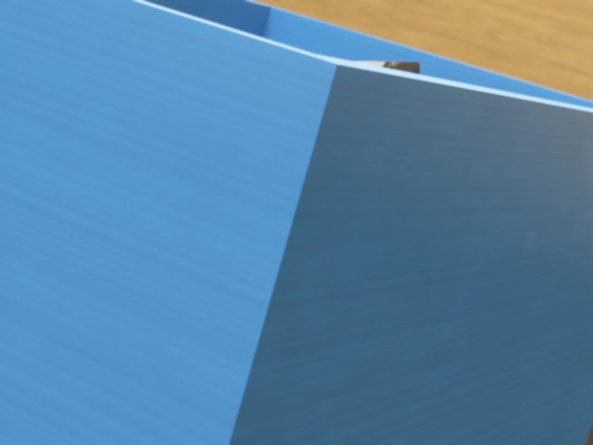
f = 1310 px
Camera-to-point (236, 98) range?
about 25.3 centimetres
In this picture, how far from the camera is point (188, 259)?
about 25.9 centimetres
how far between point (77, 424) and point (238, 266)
about 5.2 centimetres
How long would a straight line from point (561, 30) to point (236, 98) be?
about 275.4 centimetres
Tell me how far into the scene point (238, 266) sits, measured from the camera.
about 25.4 centimetres
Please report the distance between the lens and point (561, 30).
about 291.0 centimetres
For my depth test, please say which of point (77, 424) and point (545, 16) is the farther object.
point (545, 16)
